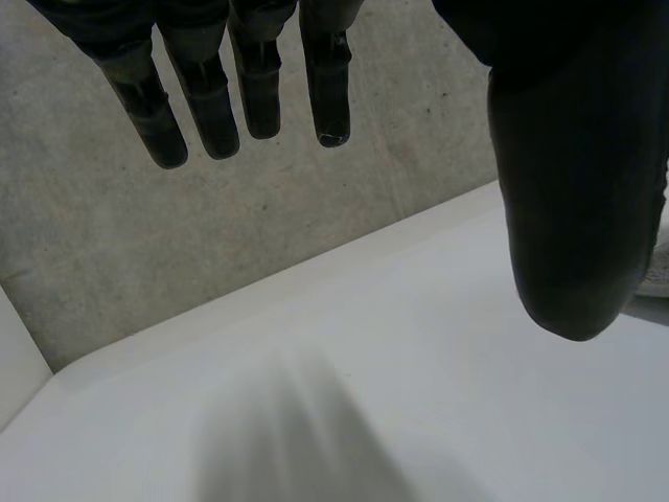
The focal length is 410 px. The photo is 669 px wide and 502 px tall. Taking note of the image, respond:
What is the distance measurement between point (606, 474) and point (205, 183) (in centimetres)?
55.3

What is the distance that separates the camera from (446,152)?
2.269 feet

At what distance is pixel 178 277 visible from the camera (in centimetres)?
59.8

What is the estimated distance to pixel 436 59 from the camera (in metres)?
0.66

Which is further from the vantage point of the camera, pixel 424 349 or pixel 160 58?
pixel 160 58

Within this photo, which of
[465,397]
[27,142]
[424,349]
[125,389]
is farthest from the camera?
[27,142]

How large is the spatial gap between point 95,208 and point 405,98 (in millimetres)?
487

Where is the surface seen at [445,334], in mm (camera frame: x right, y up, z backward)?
(82, -59, -305)

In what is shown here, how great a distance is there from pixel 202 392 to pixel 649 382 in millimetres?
322

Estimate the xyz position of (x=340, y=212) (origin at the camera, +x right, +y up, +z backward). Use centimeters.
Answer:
(0.7, 6.6, -65.3)

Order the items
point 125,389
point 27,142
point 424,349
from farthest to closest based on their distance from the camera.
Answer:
point 27,142 → point 125,389 → point 424,349

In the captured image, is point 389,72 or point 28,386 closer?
point 28,386

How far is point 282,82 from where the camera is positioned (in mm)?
600

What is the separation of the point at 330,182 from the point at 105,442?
0.45 m

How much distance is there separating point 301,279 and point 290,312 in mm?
106

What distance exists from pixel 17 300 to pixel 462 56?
2.483ft

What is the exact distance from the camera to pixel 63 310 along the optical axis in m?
0.56

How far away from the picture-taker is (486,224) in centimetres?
50.4

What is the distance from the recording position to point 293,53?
1.963 ft

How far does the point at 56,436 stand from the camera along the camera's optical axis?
1.230 ft

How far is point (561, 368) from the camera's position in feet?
0.75

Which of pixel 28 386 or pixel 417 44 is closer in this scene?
pixel 28 386

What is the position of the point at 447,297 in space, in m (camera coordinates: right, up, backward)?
(0.099, -0.038, -0.361)
